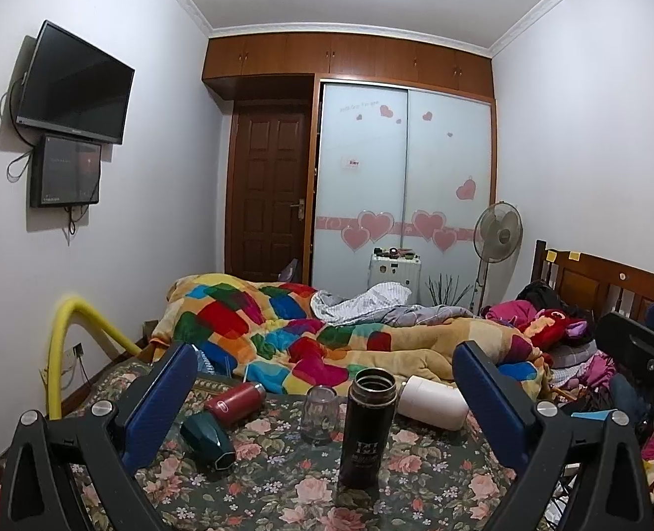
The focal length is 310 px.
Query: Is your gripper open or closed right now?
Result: My gripper is open, with its two jaws spread wide apart.
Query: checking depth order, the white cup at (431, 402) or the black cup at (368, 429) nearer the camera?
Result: It looks like the black cup is nearer.
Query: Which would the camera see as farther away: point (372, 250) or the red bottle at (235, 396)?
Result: Point (372, 250).
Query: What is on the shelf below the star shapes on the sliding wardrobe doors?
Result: The shapes are hearts, not stars.
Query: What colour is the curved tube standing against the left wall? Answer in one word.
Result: Yellow
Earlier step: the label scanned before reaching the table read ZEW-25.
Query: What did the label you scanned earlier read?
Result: The label I scanned earlier read ZEW-25.
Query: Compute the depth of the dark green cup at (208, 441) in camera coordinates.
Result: Estimated at 388 mm.
